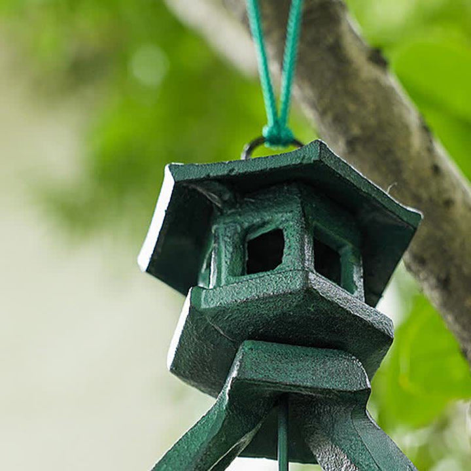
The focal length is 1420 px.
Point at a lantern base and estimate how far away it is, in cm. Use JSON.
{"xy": [310, 415], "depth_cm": 31.1}
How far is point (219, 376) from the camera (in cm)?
32.7
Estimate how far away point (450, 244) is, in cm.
38.9
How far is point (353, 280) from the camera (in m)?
0.330
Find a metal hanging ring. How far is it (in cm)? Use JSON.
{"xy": [260, 142], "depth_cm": 36.4}
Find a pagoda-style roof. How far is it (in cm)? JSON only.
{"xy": [256, 174], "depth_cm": 32.2}
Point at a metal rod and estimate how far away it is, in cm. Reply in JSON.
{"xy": [282, 434], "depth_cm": 30.6}
